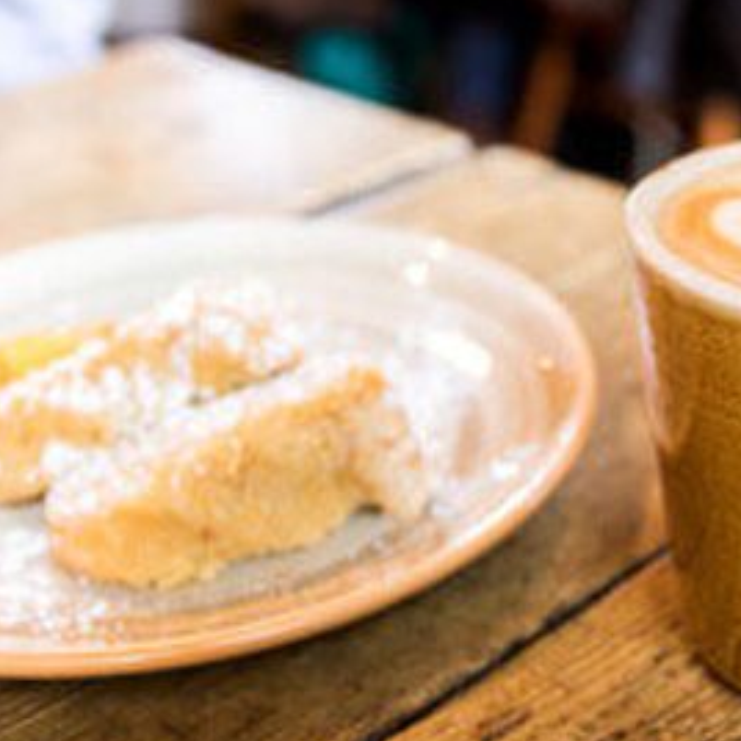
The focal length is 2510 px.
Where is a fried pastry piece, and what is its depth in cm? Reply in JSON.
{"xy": [241, 479], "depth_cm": 48.7}
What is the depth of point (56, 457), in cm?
51.8
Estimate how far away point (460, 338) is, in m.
0.574
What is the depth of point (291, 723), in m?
0.470
